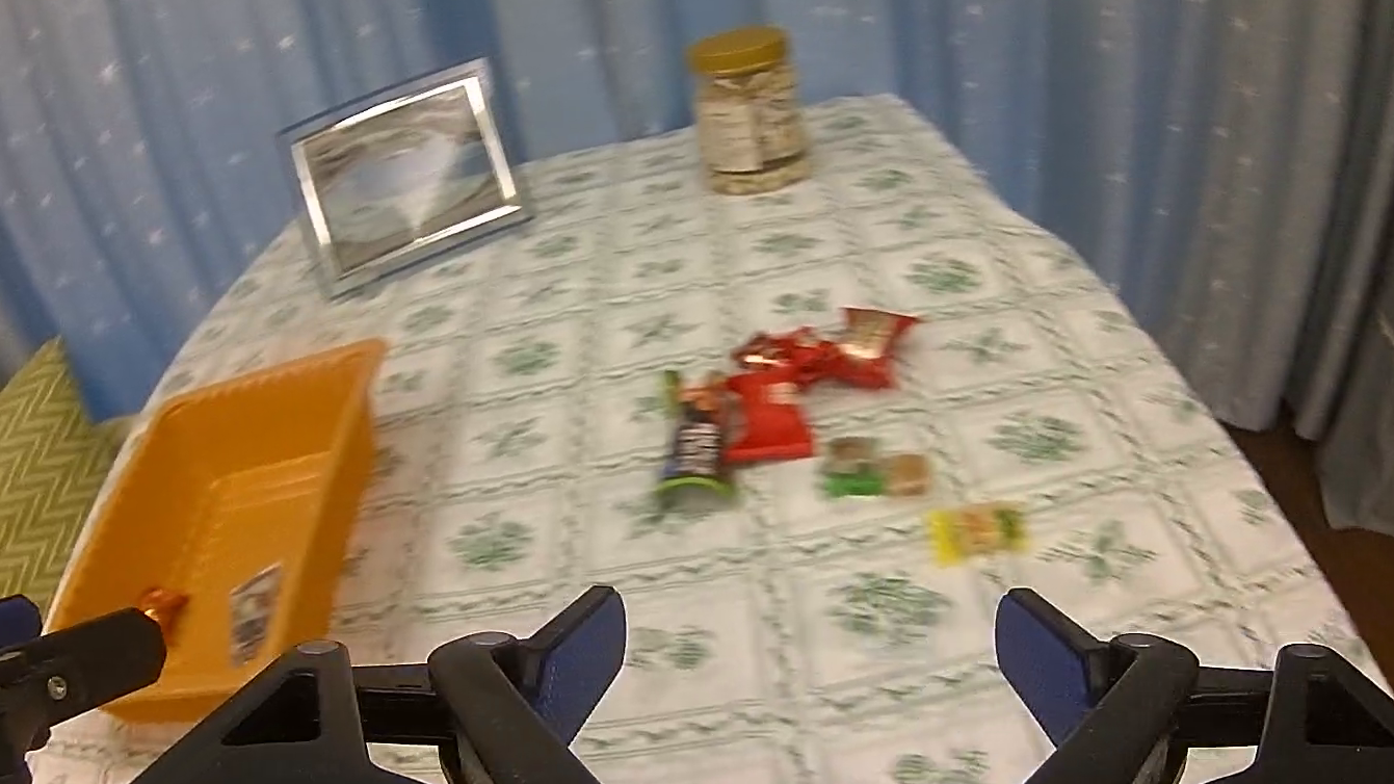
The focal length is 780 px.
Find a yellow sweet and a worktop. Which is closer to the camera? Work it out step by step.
Yellow sweet: pixel (975, 533), depth ≈ 36.5 cm
Worktop: pixel (710, 279), depth ≈ 58.0 cm
Comparison: 36.5 < 58.0
Closer to the camera: yellow sweet
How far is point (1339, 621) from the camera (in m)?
0.290
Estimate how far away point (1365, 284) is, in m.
1.116
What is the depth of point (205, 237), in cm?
85.8
